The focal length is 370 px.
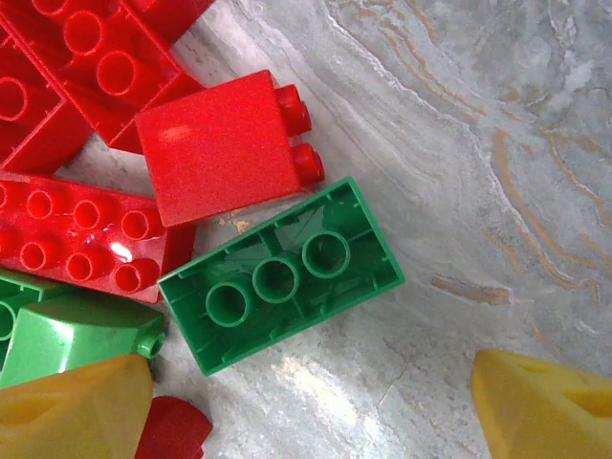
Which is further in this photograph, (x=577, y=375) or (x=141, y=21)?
(x=141, y=21)

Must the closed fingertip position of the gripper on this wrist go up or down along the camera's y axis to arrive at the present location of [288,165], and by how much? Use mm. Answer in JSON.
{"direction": "up", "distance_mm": 51}

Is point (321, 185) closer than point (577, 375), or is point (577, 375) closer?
point (577, 375)

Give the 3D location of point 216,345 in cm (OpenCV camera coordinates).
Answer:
(-2.8, 3.6, 11.5)

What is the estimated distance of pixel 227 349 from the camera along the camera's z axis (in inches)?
4.62

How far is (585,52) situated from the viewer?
0.109 meters

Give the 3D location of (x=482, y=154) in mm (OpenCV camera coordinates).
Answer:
(54, -23, 115)

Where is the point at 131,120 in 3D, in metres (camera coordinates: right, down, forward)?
(-0.051, -0.031, 0.107)

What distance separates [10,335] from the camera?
4.70 inches

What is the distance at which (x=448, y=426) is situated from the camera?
0.121m

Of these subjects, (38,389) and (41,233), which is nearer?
(38,389)

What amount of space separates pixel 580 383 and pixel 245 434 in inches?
4.15

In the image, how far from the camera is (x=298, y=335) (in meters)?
0.127

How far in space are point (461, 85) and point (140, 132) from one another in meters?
0.095

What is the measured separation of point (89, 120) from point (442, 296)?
0.394 ft

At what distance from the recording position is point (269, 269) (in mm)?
109

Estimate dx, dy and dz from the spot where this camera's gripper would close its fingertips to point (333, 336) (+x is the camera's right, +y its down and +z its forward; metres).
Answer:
(0.008, 0.000, 0.032)

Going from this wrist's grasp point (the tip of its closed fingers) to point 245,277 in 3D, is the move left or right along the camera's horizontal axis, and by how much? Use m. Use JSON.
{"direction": "left", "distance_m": 0.019}

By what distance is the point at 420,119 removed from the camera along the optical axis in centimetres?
11.7

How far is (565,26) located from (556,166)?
41mm

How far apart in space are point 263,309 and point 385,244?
0.045 m

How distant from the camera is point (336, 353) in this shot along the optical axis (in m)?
0.125

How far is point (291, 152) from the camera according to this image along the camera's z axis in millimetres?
93

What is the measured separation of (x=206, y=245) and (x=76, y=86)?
0.063m

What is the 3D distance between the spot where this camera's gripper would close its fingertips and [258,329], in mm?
29
